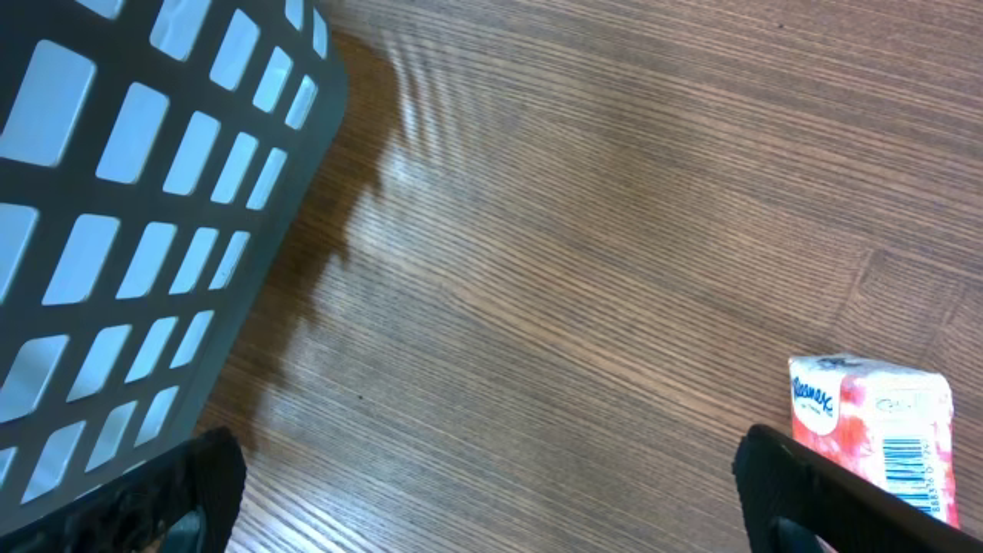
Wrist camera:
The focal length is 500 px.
> Estimate depth: the barcode.
1. 76 mm
2. 159 mm
2
> From the tips of the fingers, how far is it to the crinkled red snack packet?
1. 143 mm
2. 654 mm
3. 306 mm
1
> The barcode is to the right of the end effector, true?
1. No
2. Yes
2
